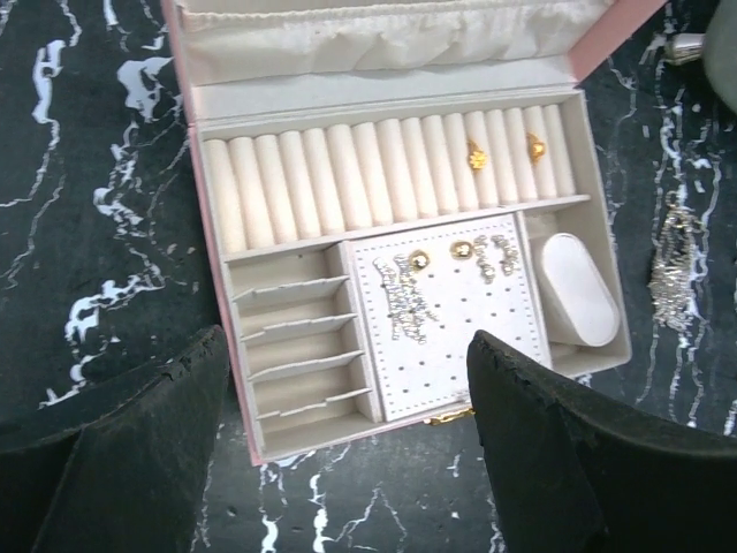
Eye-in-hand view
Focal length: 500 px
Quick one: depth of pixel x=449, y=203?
28.9 cm
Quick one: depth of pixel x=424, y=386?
26.6 cm
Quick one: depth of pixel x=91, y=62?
30.1 cm
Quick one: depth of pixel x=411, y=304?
26.9 cm
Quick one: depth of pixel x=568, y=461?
8.0 cm
